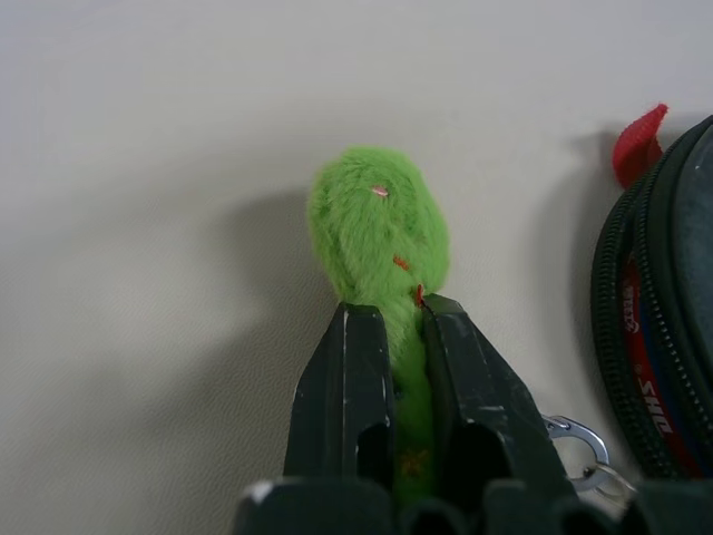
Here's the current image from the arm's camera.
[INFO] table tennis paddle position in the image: no table tennis paddle visible
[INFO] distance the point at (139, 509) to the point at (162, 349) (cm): 3.4
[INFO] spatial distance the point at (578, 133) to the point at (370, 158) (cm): 9.5
